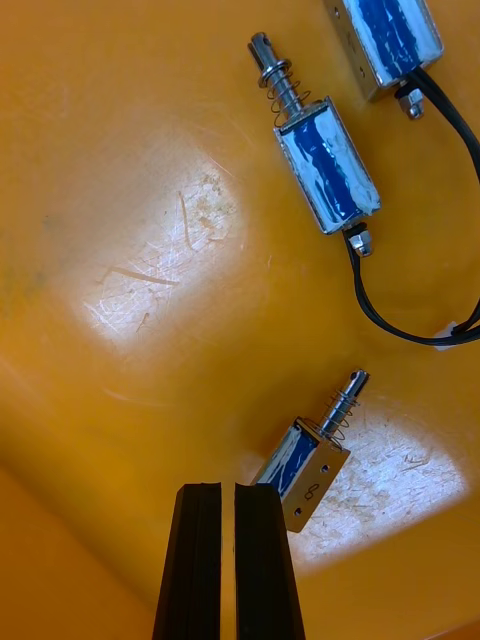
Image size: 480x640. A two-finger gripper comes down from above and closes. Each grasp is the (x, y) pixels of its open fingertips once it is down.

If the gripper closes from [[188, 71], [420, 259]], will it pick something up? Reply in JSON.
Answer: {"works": true}

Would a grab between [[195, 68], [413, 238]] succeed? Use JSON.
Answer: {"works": true}

